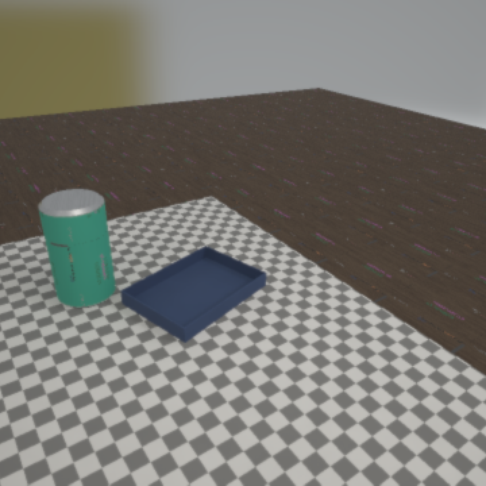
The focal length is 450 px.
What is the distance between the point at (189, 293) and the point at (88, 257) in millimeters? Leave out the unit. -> 125
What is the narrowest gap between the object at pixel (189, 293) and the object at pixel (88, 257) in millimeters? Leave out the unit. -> 17
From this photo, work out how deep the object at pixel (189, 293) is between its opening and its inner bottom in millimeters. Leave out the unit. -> 17
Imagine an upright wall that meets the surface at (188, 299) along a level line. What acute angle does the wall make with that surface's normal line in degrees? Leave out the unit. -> 0
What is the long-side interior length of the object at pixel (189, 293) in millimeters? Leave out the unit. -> 138
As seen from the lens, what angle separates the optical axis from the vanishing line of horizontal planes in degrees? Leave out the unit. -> 29
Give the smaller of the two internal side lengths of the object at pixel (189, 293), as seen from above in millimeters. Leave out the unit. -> 100
